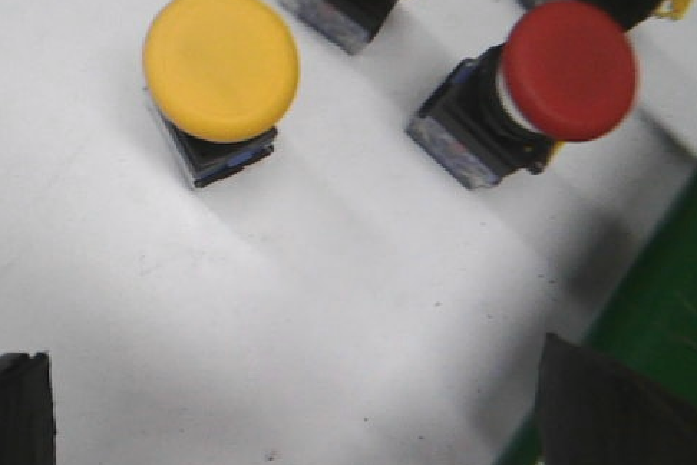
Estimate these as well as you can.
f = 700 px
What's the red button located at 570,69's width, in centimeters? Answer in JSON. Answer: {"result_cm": 3.7}
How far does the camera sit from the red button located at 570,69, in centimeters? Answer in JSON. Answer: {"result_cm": 18.6}
